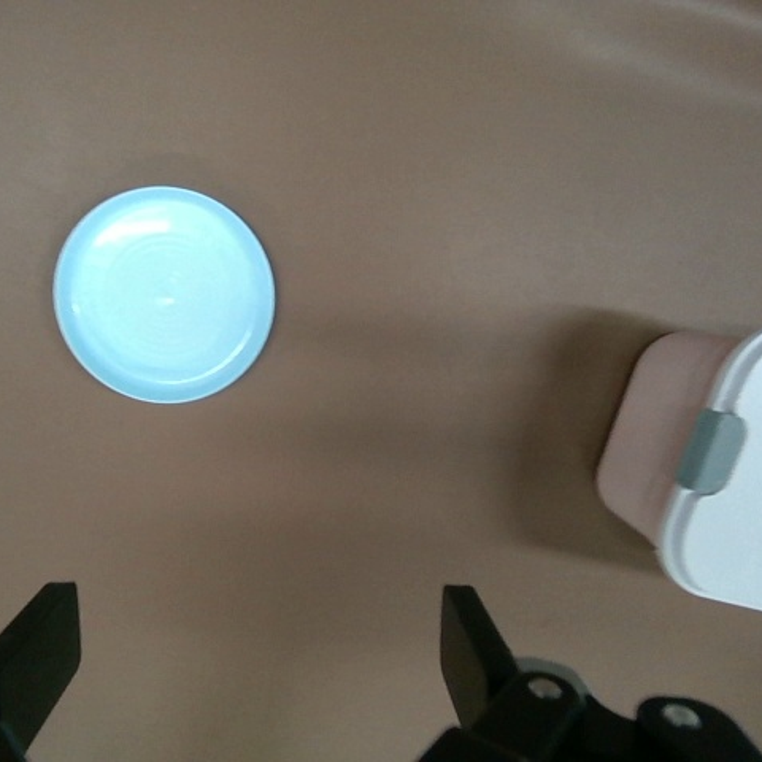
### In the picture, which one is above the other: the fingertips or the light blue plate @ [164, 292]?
the light blue plate @ [164, 292]

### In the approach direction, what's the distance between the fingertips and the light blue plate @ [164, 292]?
38.6 centimeters

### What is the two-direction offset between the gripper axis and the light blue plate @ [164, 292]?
10.8 centimeters to the left / 11.2 centimeters up

